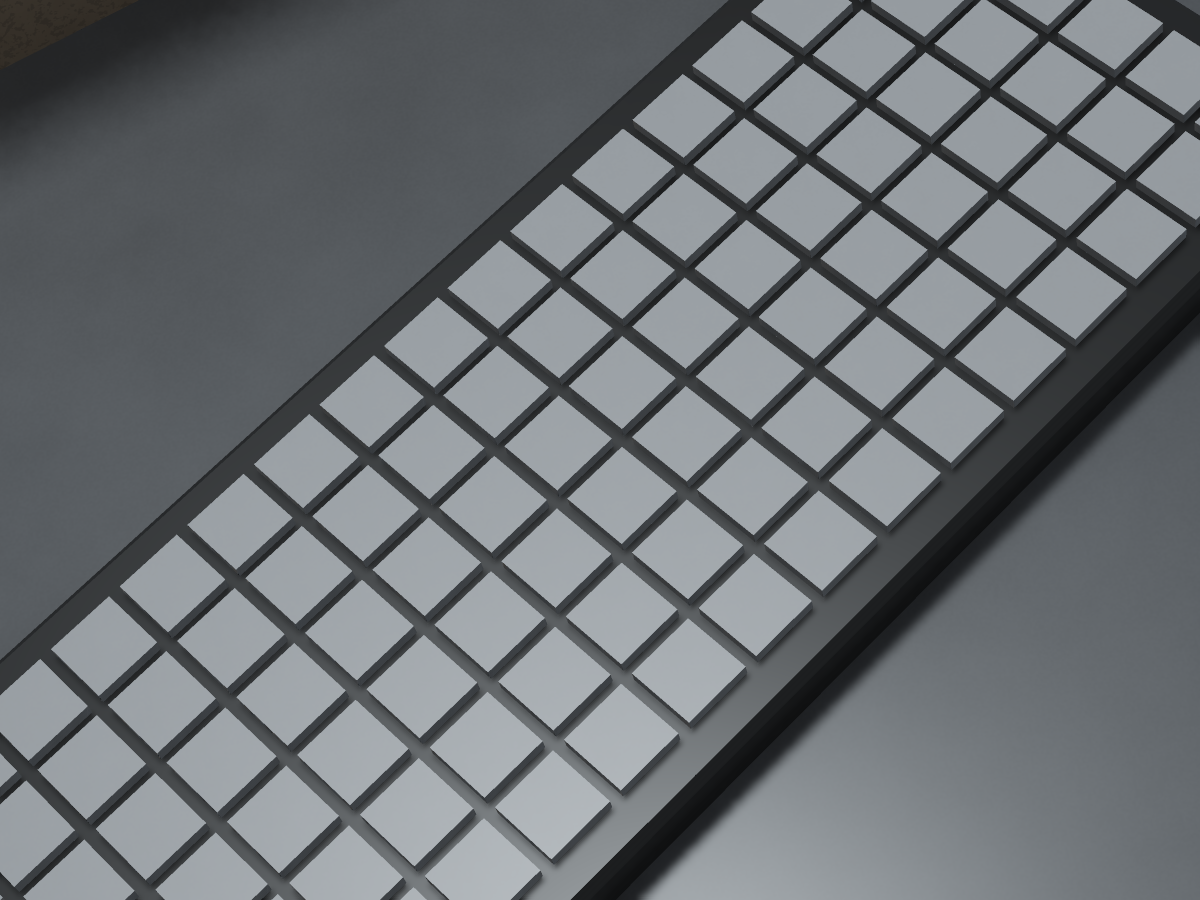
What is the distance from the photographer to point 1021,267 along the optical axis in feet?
1.949

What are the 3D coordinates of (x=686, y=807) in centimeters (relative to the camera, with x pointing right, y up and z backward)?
(1.7, -7.0, -55.4)

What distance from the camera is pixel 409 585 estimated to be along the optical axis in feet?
1.903

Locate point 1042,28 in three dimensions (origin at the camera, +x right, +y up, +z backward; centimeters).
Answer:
(9.7, 9.3, -62.6)

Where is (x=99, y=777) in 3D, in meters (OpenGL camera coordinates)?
(-0.100, -0.066, -0.570)

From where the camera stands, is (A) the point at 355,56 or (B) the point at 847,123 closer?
(B) the point at 847,123

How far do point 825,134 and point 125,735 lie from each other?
198 mm

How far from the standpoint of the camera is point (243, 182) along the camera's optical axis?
658mm

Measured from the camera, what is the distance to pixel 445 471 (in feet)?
1.942

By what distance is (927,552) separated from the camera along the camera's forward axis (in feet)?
1.869

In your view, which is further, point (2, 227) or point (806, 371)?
point (2, 227)

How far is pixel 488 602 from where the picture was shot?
57.5cm

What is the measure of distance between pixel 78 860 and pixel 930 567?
17.9 cm

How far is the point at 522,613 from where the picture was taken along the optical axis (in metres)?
0.573

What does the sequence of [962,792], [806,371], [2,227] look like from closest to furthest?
[962,792] < [806,371] < [2,227]

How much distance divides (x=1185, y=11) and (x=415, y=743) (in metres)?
0.233

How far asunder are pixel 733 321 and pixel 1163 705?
120 millimetres

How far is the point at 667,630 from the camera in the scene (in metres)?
0.569

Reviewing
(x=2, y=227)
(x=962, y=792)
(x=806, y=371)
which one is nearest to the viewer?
(x=962, y=792)

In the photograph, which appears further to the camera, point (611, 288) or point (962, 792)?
point (611, 288)

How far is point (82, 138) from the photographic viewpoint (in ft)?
2.204

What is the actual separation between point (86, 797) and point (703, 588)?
0.130 metres

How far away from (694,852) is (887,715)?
0.156 ft
